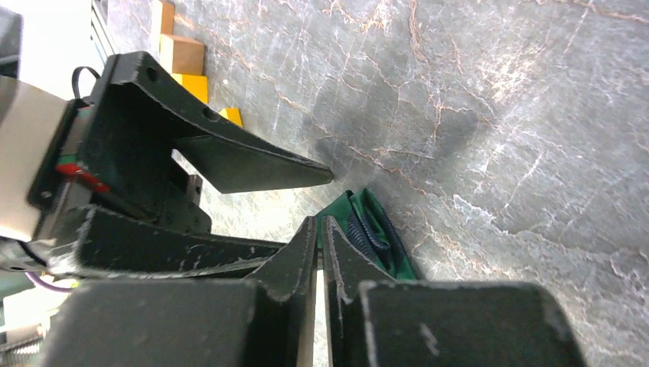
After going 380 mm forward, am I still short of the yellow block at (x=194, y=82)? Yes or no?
No

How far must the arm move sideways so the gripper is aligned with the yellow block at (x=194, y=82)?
4.6 in left

